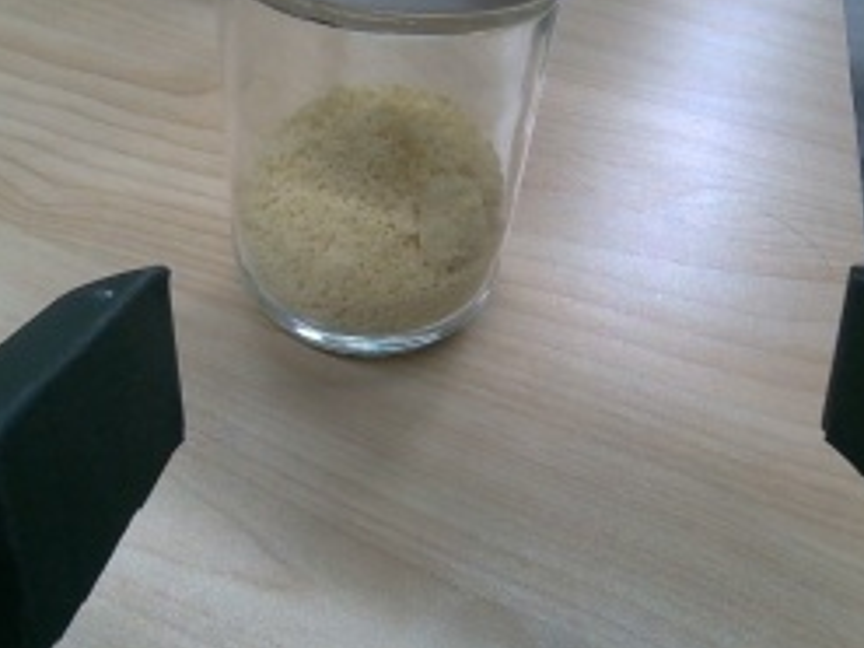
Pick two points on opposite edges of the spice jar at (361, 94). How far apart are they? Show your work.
Real size: about 5.5 cm
Opposite edges: (225, 94), (536, 94)
Apparent size = 536 - 225 = 311 px
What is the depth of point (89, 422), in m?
0.074
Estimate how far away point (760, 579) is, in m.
0.140
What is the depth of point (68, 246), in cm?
18.2
